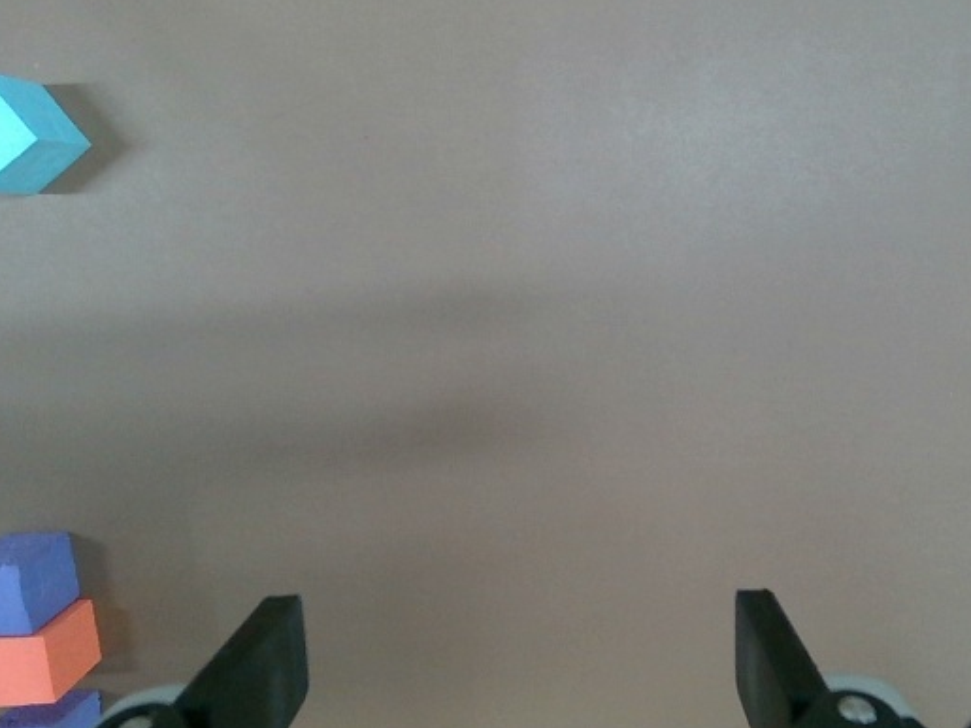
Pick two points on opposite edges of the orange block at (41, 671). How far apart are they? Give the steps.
Real size ≈ 5.4 cm
Edge pixels: (29, 636), (53, 702)
Size in the image = √((53 − 29)² + (702 − 636)²) = 70 px
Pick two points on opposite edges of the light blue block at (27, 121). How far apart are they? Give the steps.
Real size ≈ 8.2 cm
Edge pixels: (27, 82), (27, 193)
Size in the image = 193 − 82 = 111 px
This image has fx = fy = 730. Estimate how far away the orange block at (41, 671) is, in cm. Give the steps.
Depth = focal length × real size ÷ size in the image = 730 × 5.4 ÷ 70 = 56.3 cm
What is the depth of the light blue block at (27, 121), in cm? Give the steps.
Depth = focal length × real size ÷ size in the image = 730 × 8.2 ÷ 111 = 53.9 cm
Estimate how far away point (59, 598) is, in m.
0.59
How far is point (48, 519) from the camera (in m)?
0.63
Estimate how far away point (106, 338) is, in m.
0.60
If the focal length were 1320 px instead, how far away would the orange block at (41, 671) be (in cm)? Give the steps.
Depth = focal length × real size ÷ size in the image = 1320 × 5.4 ÷ 70 = 101.8 cm
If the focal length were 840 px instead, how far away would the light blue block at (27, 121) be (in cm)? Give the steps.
Depth = focal length × real size ÷ size in the image = 840 × 8.2 ÷ 111 = 62.1 cm
